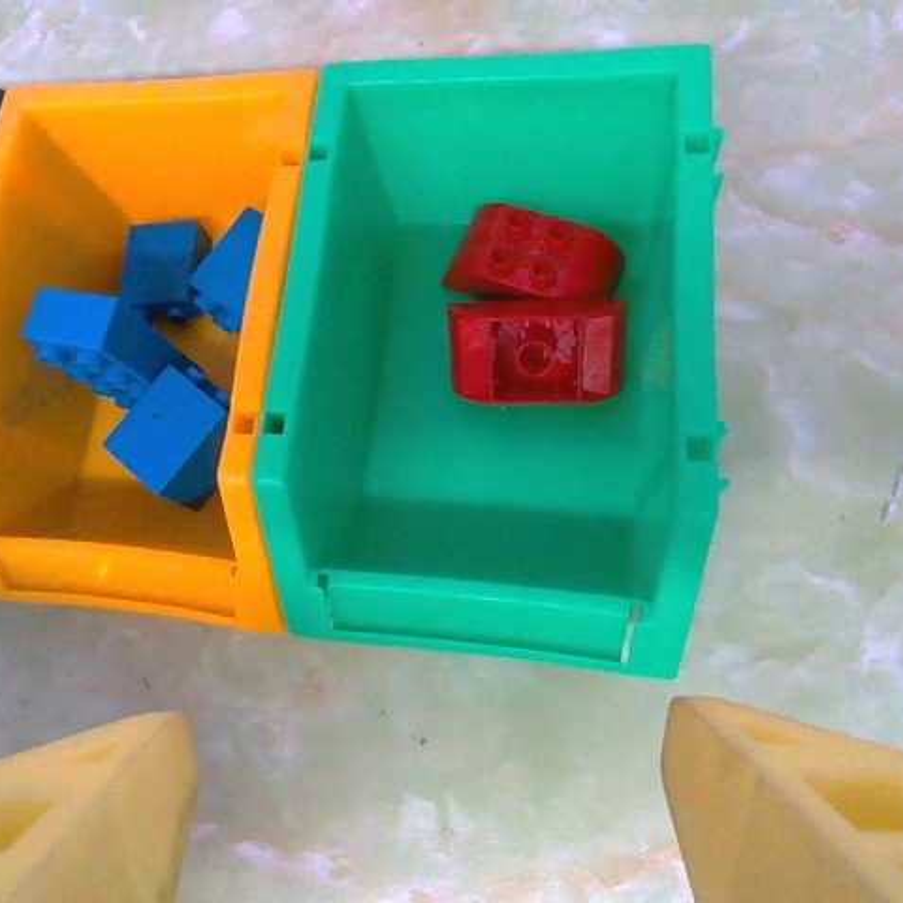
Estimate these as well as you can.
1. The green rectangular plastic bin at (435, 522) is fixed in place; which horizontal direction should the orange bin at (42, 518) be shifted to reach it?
right
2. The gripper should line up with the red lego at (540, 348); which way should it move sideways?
right
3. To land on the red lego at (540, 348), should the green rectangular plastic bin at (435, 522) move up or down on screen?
up
